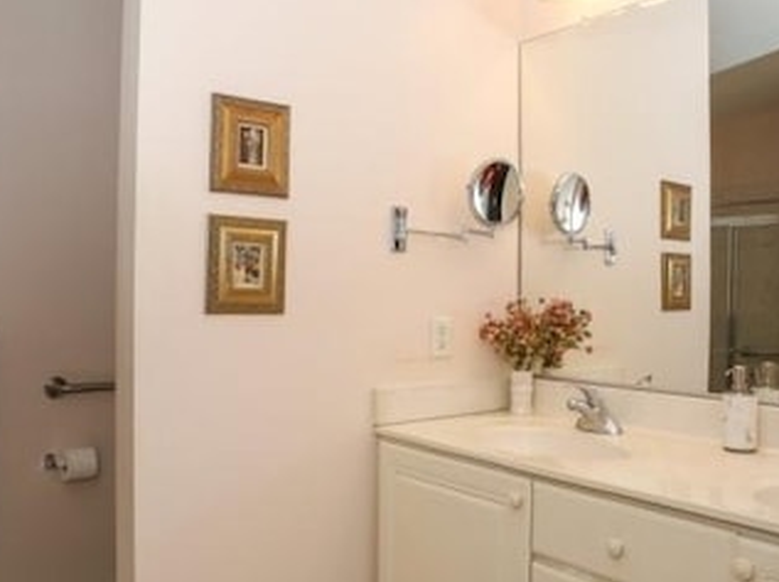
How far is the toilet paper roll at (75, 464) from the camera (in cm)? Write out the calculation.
Edges: (45, 466), (100, 460)
True size ≈ 20.1 cm
Size in the image = √((100 − 45)² + (466 − 460)²) = 55 px
Focal length ≈ 690 px
Distance from the camera = focal length × true size / size in the image = 690 × 20.1 / 55 = 252.2 cm
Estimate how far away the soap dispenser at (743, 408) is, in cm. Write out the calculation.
Edges: (742, 364), (740, 453)
True size ≈ 20.2 cm
Size in the image = √((742 − 740)² + (453 − 364)²) = 89 px
Distance from the camera = focal length × true size / size in the image = 690 × 20.2 / 89 = 156.6 cm
